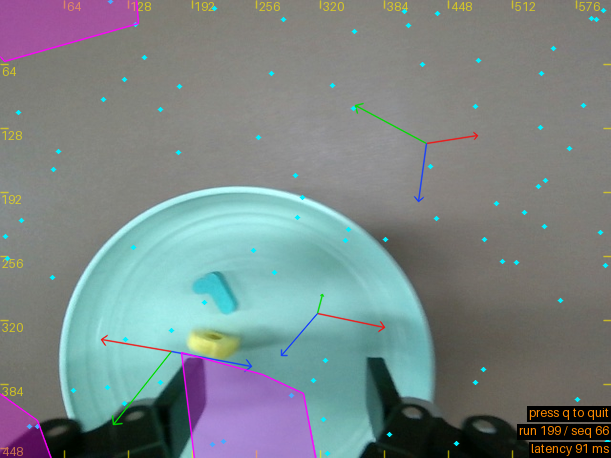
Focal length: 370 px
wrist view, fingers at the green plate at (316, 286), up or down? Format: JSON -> {"estimate": "up"}
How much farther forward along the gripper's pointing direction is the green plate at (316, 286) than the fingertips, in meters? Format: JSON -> {"estimate_m": 0.044}
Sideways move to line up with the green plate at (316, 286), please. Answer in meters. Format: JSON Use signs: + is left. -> {"left_m": -0.015}
